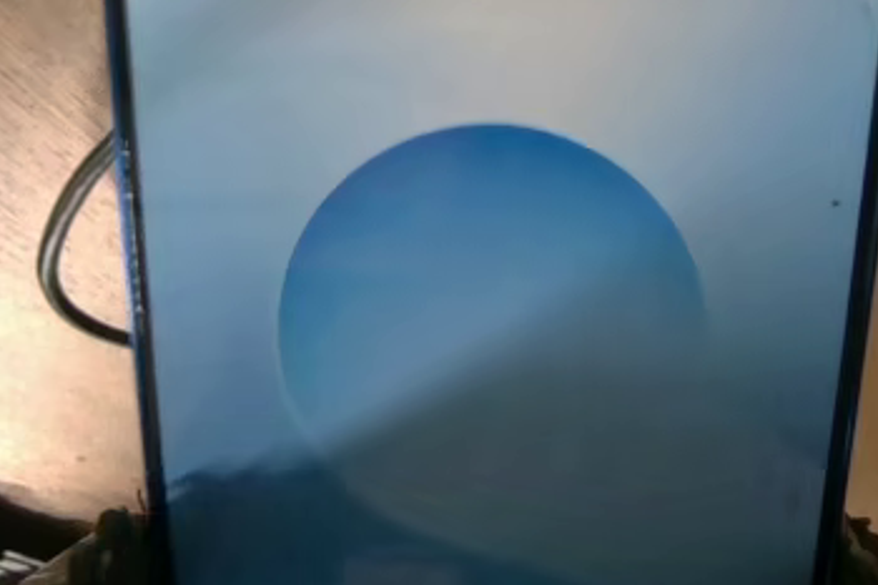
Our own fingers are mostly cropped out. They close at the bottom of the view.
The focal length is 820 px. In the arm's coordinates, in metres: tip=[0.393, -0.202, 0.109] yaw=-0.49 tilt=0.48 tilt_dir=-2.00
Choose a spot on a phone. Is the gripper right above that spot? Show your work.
Phone: at (507, 332)
Going straight down, the gripper lands at: (499, 568)
Offset right in the image ≈ 0.001 m
Offset up in the image ≈ 0.031 m
Image right, in the arm's axes = (cos(yaw), sin(yaw)) = (cos(-0.49), sin(-0.49)) = (0.882, -0.471)
Image up, in the arm's axes = (-sin(yaw), cos(yaw)) = (0.471, 0.882)
Move = offset right · image right + offset up · image up = 0.001 · (0.882, -0.471) + 0.031 · (0.471, 0.882) = (0.015, 0.027) m
New position = tip + move = (0.393, -0.202) + (0.015, 0.027) = (0.408, -0.175) m
Distance to move = √(0.015² + 0.027²) = 0.031 m
Lined up (within 0.02 m)? 0.031 ≥ 0.02, so no
